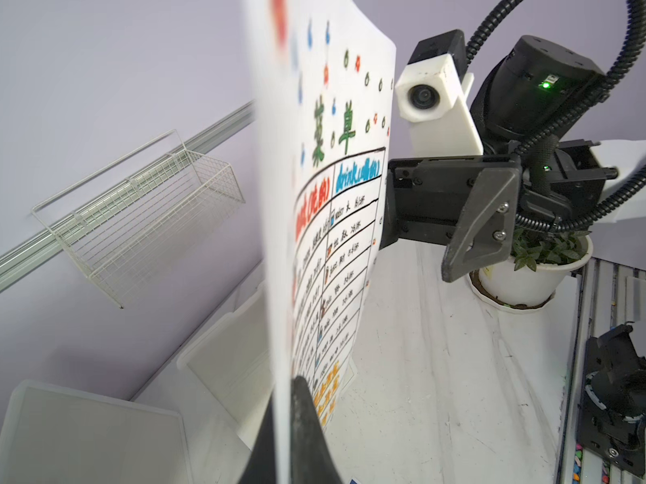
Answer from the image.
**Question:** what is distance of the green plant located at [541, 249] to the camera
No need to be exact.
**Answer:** 53 centimeters

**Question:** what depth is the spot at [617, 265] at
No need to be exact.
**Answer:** 69 centimeters

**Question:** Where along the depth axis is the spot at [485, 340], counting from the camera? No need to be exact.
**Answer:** 60 centimeters

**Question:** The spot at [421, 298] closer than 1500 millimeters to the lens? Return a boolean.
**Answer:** true

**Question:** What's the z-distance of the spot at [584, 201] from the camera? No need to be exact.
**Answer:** 26 centimeters

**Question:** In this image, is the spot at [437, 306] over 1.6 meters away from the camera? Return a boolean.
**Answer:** false

